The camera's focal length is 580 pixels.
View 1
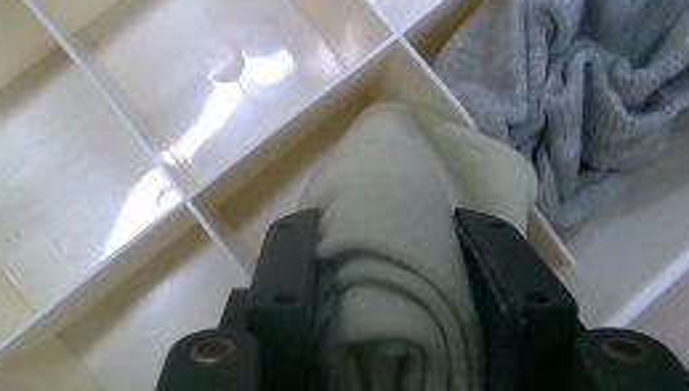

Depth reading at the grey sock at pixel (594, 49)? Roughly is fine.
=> 126mm
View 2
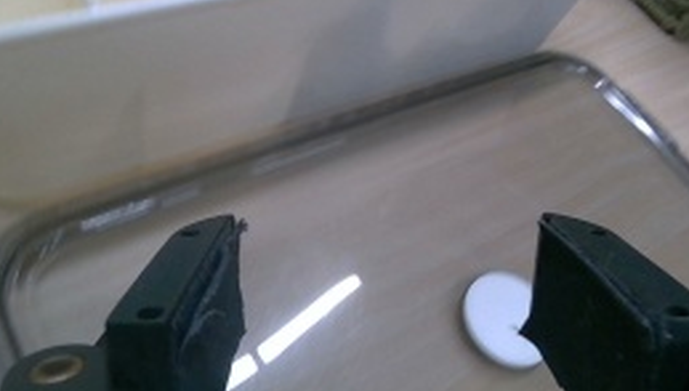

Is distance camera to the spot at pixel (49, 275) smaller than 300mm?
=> Yes
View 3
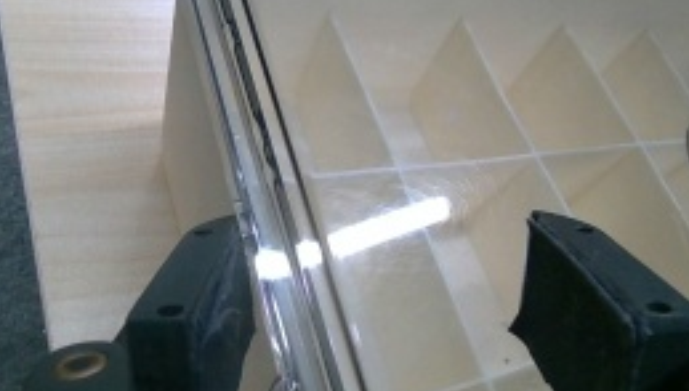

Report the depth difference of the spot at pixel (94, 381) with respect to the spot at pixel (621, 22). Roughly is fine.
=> -206mm
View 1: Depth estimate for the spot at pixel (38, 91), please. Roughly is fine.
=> 160mm
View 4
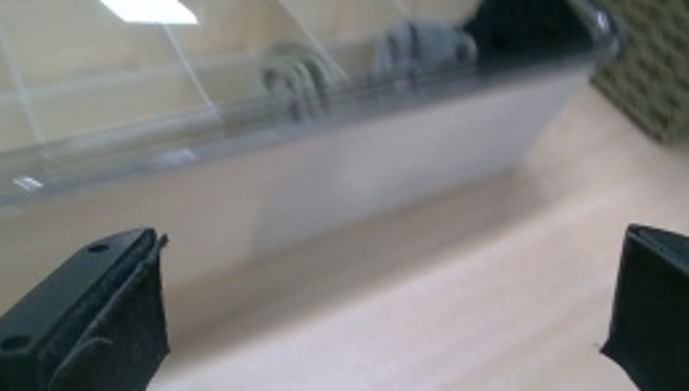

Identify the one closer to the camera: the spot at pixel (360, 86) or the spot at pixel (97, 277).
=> The spot at pixel (97, 277)
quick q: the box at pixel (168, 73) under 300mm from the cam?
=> Yes
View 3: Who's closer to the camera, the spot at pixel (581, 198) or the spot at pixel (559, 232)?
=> The spot at pixel (559, 232)
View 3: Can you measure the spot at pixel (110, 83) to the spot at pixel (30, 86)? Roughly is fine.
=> 26mm
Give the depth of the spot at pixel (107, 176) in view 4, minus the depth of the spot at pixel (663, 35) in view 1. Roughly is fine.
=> 21mm
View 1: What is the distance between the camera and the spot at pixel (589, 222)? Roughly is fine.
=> 141mm
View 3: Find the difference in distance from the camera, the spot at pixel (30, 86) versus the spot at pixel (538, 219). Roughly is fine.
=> 99mm
